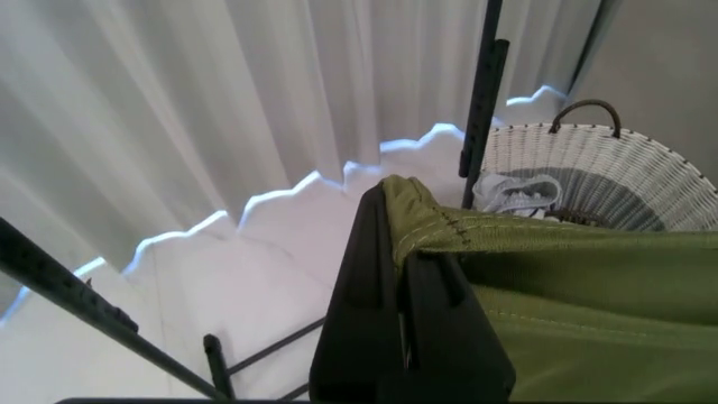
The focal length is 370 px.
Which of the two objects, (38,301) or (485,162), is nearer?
(485,162)

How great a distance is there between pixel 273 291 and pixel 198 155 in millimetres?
492

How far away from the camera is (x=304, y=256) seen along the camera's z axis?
1.234 m

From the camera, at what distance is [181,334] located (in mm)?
1079

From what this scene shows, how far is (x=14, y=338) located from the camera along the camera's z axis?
1118mm

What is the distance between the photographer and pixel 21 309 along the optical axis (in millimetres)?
1188

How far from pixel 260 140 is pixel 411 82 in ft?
1.926

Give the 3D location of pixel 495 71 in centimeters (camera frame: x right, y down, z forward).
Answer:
(23.3, -22.6, 61.2)

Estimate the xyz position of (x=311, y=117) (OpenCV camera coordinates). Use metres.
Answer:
(-0.163, -0.302, 1.257)

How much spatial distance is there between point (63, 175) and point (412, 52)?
114.8cm

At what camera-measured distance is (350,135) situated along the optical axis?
1.366m

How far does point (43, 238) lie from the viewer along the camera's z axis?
111.3cm

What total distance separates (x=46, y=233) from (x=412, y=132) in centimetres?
132.6

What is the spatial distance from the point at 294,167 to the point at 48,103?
0.738 meters

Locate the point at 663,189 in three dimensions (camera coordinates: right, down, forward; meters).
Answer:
(0.686, -0.034, 0.805)

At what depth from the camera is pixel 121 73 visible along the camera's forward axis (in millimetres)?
931

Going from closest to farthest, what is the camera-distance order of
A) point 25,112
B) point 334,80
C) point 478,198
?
point 478,198
point 25,112
point 334,80

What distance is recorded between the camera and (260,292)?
3.789 ft

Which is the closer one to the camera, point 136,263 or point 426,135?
point 136,263

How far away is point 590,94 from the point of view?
4.692 feet

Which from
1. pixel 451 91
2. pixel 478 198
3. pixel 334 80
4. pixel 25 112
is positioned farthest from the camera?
pixel 451 91

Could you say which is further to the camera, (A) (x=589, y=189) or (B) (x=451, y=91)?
(B) (x=451, y=91)

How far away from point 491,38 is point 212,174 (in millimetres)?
953
